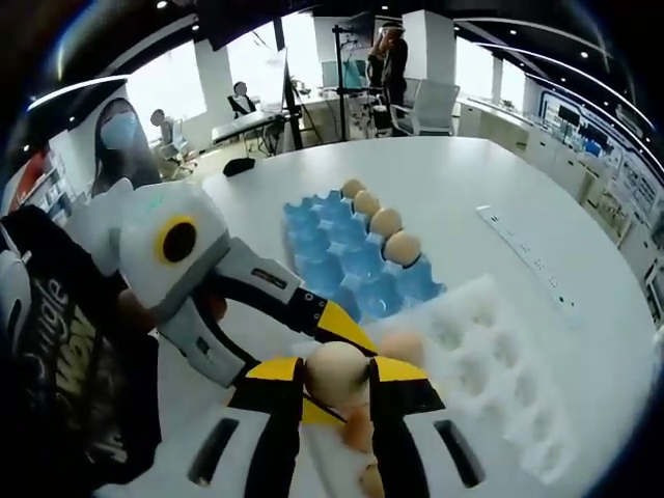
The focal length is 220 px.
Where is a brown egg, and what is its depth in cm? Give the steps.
Position in the image: (386, 223)
Endpoints: (377, 233), (397, 213)
Size in pixels = √((397 - 377)² + (233 - 213)²) = 28 px
Actual size ≈ 3.6 cm
Depth = focal length · actual size / size in pixels = 220 · 3.6 / 28 = 28.3 cm
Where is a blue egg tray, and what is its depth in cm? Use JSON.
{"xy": [337, 258], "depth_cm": 24.6}
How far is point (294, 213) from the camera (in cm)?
33.6
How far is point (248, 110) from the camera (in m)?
1.861
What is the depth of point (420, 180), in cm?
43.9
